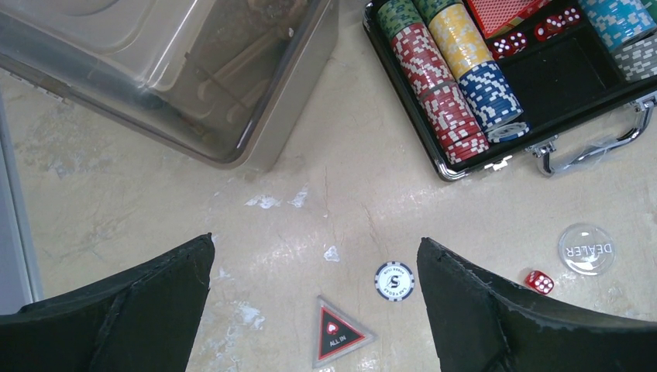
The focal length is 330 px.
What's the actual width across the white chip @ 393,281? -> Approximately 41 millimeters.
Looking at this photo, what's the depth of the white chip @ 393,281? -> I'd estimate 342 millimeters.
